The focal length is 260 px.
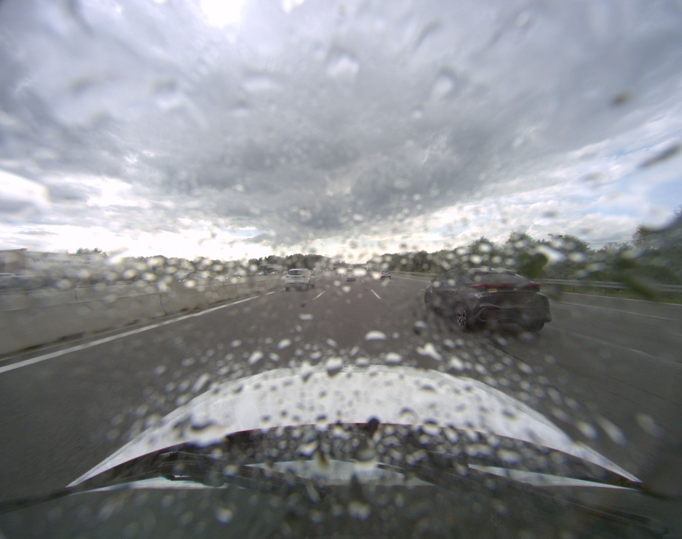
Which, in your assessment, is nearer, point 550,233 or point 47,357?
point 47,357

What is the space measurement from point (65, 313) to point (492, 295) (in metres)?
9.59

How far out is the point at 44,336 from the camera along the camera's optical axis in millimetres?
5589

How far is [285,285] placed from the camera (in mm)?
17270

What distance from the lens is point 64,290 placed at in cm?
1005

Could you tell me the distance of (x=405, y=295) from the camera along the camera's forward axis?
14913mm

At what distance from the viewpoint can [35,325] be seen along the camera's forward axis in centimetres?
553

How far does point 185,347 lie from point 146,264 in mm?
33288

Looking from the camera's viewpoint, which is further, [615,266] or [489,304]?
[615,266]

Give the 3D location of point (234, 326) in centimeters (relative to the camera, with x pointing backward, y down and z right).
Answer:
(-707, 160, -308)

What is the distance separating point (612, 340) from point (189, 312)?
1238 centimetres

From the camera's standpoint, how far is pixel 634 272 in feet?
50.1

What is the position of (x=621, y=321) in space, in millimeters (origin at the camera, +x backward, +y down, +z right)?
(-7185, 1489, 7749)

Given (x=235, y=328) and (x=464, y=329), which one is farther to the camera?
(x=235, y=328)

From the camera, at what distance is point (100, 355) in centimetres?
506

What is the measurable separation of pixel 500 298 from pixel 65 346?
8.59 meters

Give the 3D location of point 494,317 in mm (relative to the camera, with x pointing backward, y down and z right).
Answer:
(-4703, 892, 2734)

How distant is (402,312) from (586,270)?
18333 millimetres

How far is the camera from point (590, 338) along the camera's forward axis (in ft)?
17.9

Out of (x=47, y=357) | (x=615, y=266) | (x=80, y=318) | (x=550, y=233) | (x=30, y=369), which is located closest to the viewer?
(x=30, y=369)

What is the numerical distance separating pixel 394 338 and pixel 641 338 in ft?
17.0

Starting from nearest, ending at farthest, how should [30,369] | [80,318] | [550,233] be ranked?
[30,369]
[80,318]
[550,233]

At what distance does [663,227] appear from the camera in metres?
15.0
